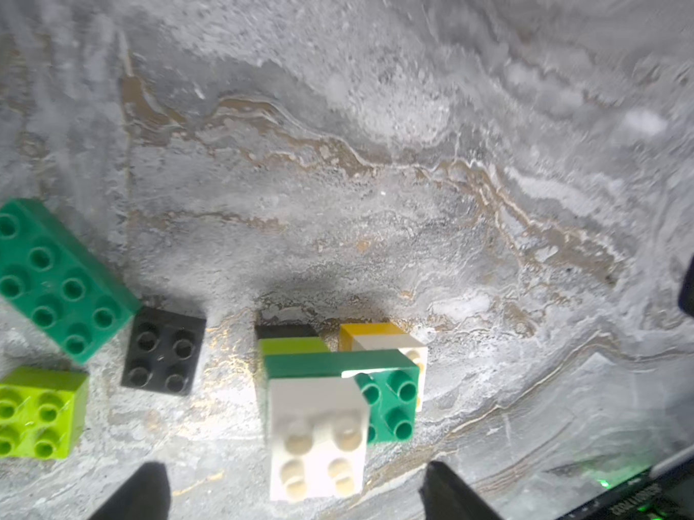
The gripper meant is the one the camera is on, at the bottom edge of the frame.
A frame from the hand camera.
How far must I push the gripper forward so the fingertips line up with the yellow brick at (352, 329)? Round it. 9 cm.
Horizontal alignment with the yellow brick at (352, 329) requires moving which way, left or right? Right.
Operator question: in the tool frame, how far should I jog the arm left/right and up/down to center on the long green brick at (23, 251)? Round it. 11 cm to the left / 4 cm up.
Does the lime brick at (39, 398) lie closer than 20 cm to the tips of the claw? Yes.
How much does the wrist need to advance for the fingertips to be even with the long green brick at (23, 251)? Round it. 7 cm.
